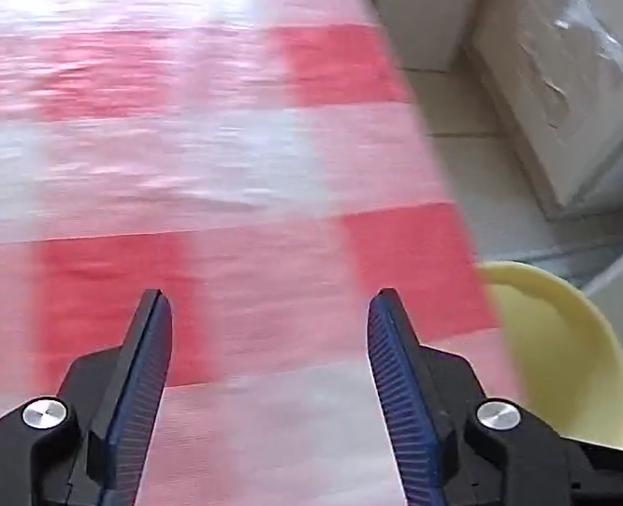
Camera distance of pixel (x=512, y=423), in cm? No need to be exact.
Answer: From the lens, pixel (x=512, y=423) is about 8 cm away.
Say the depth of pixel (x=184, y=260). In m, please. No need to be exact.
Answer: The z-distance from the camera to pixel (x=184, y=260) is 0.20 m.
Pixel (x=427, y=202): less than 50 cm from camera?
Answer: yes
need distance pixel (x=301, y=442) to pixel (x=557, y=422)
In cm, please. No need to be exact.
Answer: The distance separating pixel (x=301, y=442) and pixel (x=557, y=422) is roughly 41 cm.
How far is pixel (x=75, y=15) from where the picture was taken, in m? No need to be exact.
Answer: Pixel (x=75, y=15) has a depth from the camera of 0.25 m.
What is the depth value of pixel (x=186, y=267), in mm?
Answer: Pixel (x=186, y=267) has a depth from the camera of 197 mm.
